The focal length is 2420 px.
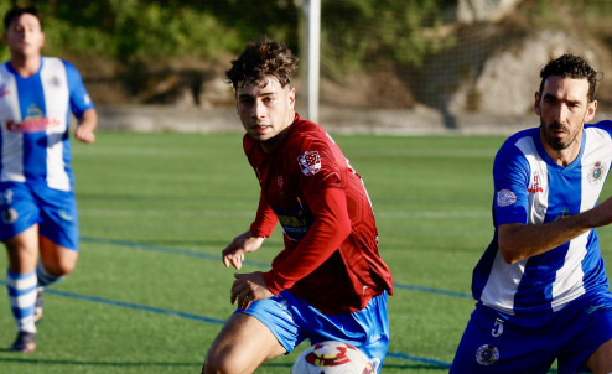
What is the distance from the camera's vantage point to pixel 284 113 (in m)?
8.79

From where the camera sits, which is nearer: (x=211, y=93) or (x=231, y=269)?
(x=231, y=269)

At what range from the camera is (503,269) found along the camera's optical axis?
9084 mm

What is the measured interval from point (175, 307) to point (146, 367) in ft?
11.9

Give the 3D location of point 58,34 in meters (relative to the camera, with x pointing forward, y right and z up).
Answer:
(72.38, -7.37, 4.56)

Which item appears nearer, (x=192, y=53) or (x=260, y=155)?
(x=260, y=155)

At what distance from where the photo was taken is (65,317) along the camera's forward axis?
16515 millimetres

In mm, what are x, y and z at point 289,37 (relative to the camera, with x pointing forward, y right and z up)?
(72600, -500, 4474)

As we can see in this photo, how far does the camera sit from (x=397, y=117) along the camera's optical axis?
62.8 m

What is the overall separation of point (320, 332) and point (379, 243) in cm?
1446

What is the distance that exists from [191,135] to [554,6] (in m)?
19.8

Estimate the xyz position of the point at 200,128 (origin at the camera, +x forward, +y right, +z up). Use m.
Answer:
(62.29, -2.72, 1.51)

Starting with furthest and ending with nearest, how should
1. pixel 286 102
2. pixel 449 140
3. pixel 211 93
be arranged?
pixel 211 93 > pixel 449 140 > pixel 286 102

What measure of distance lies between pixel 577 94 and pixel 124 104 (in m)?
60.7

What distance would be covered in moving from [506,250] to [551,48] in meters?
62.7

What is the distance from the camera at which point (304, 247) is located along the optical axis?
829cm

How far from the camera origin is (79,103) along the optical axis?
1568 centimetres

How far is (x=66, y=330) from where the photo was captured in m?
15.7

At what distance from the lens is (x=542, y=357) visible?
29.3 ft

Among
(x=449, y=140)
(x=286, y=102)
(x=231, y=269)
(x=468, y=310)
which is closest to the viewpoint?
(x=286, y=102)

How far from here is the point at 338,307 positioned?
8822mm

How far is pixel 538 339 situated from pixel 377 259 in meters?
0.67
